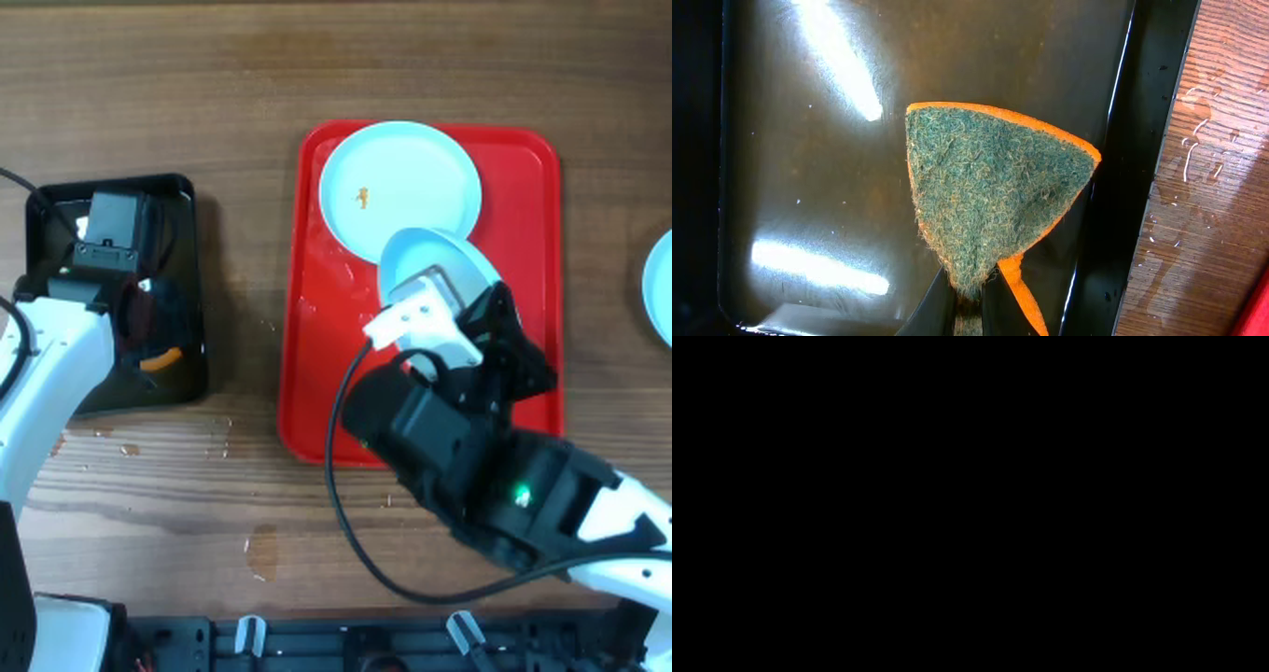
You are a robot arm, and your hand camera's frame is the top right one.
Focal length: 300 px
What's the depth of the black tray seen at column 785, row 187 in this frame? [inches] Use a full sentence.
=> Measured from the camera, the black tray seen at column 785, row 187 is 5.7 inches away.
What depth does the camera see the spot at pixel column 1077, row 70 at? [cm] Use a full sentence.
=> From the lens, the spot at pixel column 1077, row 70 is about 13.3 centimetres away.
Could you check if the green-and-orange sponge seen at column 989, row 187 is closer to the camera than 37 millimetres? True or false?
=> False
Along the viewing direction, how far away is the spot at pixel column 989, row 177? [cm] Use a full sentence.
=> From the lens, the spot at pixel column 989, row 177 is about 8.1 centimetres away.
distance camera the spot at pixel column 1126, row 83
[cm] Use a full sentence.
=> The estimated depth of the spot at pixel column 1126, row 83 from the camera is 12.7 centimetres.
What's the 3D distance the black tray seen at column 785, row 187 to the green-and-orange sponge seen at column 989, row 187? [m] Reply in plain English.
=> Straight-line distance, the black tray seen at column 785, row 187 to the green-and-orange sponge seen at column 989, row 187: 0.113 metres.
